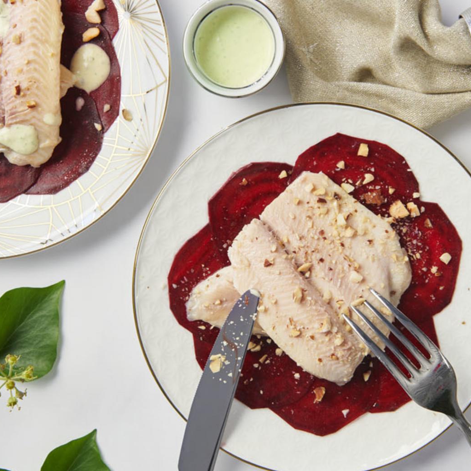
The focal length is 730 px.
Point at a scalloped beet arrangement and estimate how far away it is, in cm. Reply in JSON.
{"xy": [416, 300], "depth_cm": 42.8}
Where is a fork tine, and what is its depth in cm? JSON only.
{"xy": [387, 342], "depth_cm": 40.1}
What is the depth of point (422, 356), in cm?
40.3
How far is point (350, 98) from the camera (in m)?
0.43
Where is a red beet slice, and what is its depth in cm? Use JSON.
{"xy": [360, 166], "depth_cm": 42.9}
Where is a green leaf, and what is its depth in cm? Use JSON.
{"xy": [26, 328], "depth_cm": 44.8}
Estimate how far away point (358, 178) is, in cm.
43.0
